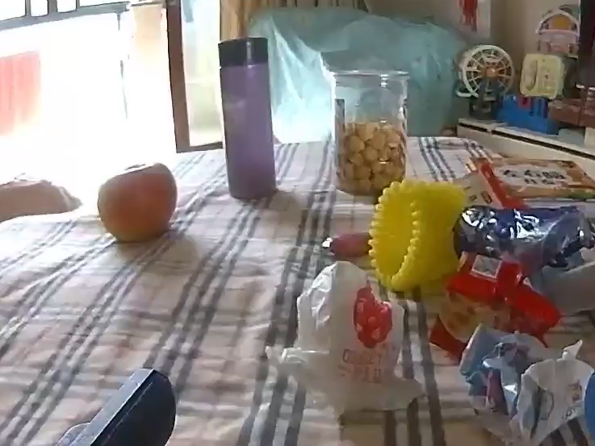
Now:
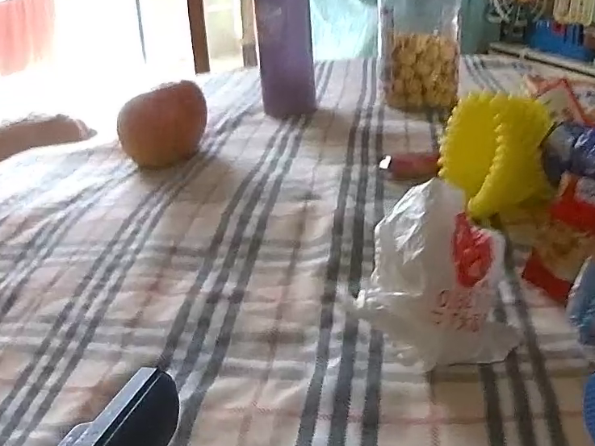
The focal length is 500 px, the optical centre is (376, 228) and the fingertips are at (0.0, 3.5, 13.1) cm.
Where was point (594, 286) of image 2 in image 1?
[484, 347]
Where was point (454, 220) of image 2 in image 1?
[356, 294]
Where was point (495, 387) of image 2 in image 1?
[394, 429]
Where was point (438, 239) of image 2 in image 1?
[342, 308]
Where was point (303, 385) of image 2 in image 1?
[239, 423]
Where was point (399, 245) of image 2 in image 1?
[313, 313]
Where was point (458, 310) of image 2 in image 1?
[361, 365]
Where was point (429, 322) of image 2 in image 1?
[335, 375]
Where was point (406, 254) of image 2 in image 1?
[317, 320]
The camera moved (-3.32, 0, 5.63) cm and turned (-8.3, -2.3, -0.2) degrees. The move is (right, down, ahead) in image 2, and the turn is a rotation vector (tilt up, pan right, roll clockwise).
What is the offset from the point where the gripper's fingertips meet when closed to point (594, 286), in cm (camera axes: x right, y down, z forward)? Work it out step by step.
Same point in image 1: (484, 347)
Lens distortion: too large to triangulate
Depth by eye ≈ 22.5 cm
Right of the camera ≈ 10.6 cm
Down from the camera ≈ 2.8 cm
Offset = (right, down, depth) - fingertips = (10.6, 2.8, 22.5) - (0.0, 3.5, 13.1) = (10.6, -0.7, 9.4) cm
Is that point where the fingertips would close? no
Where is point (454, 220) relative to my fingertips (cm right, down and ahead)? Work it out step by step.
Same point in image 1: (356, 294)
Lens distortion: small
Corrected for the turn = (356, 294) rotated by (8.3, 2.3, 0.2) degrees = (376, 221)
Shift in x = 376 - 454 = -78 px
Pixels from centre = 376 - 376 = 0 px
Depth = (focal length · move right - pixels from centre · move ahead) / shift = (500 · (-3.32) - 0 · 5.63) / (-78) = (-1660 - 0) / (-78) = -1660 / (-78) = 21.3 cm
Right of the camera = (x - centre x) · depth / focal length = (454 - 376) · 21.3 / 500 = 3.3 cm
Down from the camera = (y - centre y) · depth / focal length = (220 - 228) · 21.3 / 500 = -0.3 cm
Offset = (right, down, depth) - fingertips = (3.3, -0.3, 21.3) - (0.0, 3.5, 13.1) = (3.3, -3.8, 8.2) cm
Is that point where the fingertips would close? no
